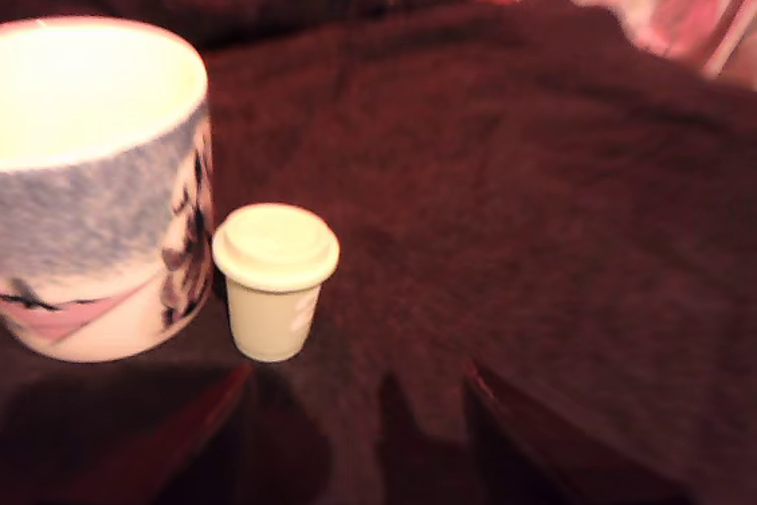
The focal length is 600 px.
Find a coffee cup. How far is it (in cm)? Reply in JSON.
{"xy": [59, 187], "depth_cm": 14.3}
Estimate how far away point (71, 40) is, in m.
0.194
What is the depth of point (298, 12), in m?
0.371
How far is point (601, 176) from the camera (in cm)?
26.7
